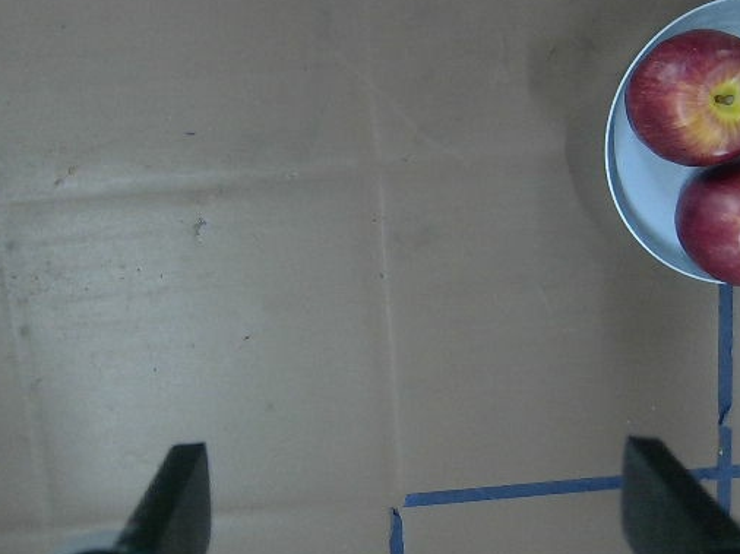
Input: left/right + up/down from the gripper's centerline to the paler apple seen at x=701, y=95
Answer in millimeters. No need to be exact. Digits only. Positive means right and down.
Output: 171, -100
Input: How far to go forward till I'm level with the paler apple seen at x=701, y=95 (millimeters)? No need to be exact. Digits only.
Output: 223
